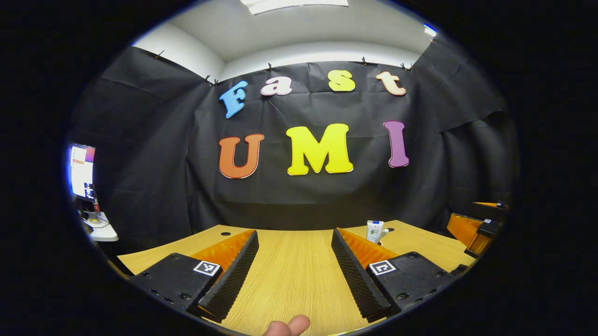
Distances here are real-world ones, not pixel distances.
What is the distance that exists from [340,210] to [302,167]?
252mm

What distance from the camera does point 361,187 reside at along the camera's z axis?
550mm

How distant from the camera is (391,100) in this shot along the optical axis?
0.528 m

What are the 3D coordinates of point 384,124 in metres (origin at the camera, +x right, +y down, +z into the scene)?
(0.373, -0.229, 0.533)

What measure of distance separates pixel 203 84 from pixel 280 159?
2.407ft

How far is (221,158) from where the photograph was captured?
2.015 feet

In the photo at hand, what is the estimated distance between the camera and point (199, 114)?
2.029 feet

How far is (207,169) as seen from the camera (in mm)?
614

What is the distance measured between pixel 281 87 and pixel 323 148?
40.3 cm

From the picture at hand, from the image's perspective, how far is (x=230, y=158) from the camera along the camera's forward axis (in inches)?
24.08

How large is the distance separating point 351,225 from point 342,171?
262mm

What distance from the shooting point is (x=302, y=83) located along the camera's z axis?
59.8 centimetres

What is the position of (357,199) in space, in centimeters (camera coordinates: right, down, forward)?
(23.7, 12.7, 55.4)

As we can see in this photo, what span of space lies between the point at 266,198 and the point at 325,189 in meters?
0.245

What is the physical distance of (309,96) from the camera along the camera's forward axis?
0.600 m

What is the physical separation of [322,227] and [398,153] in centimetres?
47.8

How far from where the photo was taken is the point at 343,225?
568mm

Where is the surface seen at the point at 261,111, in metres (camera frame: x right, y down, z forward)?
(-0.163, -0.308, 0.609)
